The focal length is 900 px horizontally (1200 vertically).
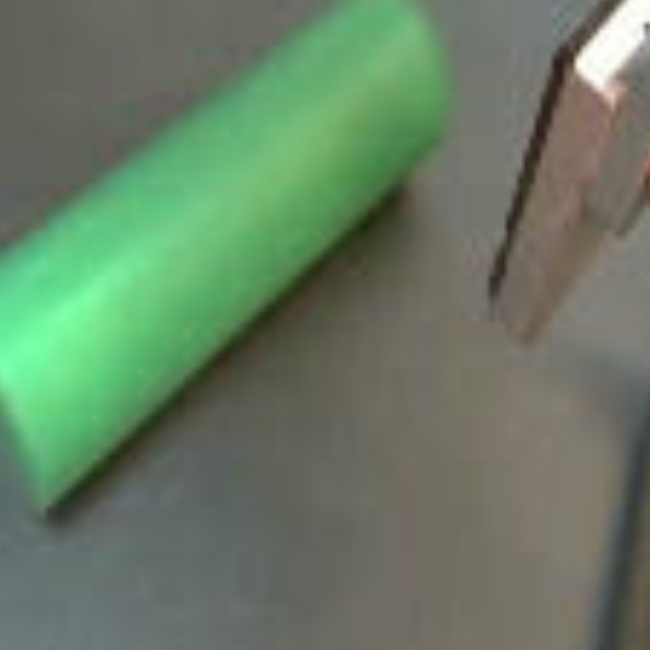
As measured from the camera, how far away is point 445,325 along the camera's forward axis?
18.8 cm

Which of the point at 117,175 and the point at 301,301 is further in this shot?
the point at 301,301

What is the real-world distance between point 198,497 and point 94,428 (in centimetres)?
2.5

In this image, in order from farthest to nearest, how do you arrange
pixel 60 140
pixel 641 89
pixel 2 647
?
pixel 60 140 → pixel 2 647 → pixel 641 89

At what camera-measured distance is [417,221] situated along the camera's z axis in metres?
0.20

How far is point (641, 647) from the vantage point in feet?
0.51

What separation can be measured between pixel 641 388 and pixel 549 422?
2.1cm

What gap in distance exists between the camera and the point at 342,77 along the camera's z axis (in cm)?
17.3

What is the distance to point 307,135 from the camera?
0.17 m

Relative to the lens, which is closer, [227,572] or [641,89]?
[641,89]

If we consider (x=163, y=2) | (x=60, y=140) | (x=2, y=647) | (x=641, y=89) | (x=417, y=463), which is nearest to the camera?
(x=641, y=89)

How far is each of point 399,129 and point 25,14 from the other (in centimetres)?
10.1

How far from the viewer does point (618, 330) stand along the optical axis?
0.19 metres

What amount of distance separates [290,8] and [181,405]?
9.2 centimetres

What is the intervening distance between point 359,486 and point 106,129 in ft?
0.28

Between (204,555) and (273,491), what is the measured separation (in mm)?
16

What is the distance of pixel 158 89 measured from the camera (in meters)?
0.21

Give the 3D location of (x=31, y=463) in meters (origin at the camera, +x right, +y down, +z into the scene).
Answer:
(-0.048, 0.017, 0.146)

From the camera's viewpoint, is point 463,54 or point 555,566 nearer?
point 555,566

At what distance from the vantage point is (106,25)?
21.8 centimetres

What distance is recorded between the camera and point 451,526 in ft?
0.55

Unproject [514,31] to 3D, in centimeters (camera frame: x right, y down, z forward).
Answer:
(4.8, -5.6, 23.1)

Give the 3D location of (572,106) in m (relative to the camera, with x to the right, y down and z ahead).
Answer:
(0.027, -0.018, 0.101)
